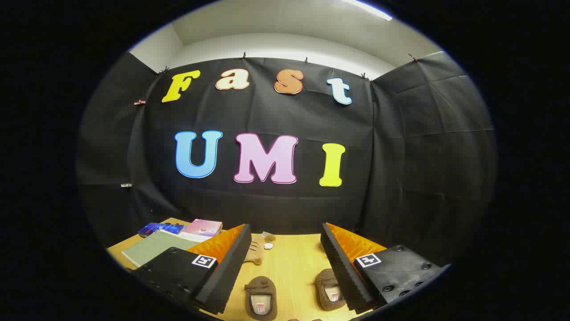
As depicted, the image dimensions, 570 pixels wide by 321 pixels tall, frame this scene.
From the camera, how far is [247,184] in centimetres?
80.5

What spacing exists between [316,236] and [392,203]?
536 mm

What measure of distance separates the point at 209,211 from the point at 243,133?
586 mm

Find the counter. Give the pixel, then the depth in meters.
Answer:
(289,258), 0.503 meters

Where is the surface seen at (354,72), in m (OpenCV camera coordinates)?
(0.578, -0.955, 0.930)

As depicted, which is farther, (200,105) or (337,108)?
(337,108)

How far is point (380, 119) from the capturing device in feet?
2.902

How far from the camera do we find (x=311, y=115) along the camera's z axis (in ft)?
2.818

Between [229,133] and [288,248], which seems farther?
[229,133]

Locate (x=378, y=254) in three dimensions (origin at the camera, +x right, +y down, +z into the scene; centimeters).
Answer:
(5.5, 6.1, 6.0)

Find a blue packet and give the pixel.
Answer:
(156,226)

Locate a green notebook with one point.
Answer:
[151,247]

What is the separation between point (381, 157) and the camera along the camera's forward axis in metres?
0.877

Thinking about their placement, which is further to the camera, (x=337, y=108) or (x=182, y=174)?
(x=337, y=108)

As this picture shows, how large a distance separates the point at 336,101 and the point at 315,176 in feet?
2.001

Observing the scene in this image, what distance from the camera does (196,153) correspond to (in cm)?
75.4

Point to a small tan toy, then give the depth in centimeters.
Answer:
(257, 249), 49.0 centimeters

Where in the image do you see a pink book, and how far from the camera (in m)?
[202, 228], 0.544 m

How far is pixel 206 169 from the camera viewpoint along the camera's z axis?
0.764 meters

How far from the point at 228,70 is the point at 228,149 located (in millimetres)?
682

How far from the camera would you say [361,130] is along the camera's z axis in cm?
91.8

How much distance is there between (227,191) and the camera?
78.6 cm
